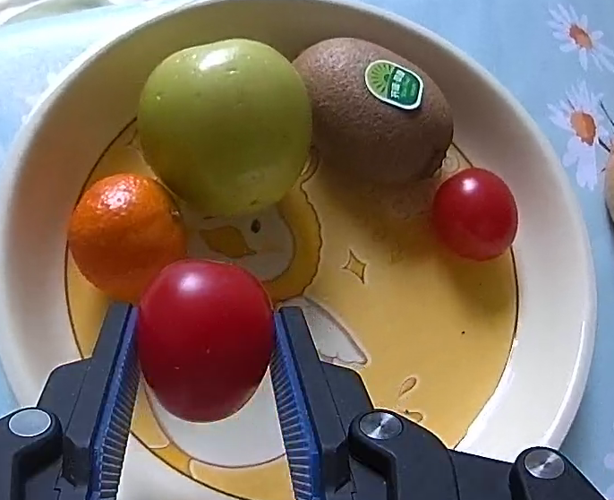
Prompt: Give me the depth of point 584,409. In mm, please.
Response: Approximately 202 mm

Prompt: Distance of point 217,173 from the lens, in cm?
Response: Approximately 15.4 cm

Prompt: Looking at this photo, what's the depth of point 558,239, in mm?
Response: Approximately 192 mm

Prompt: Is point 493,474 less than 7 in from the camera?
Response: Yes

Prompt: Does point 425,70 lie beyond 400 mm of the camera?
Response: No

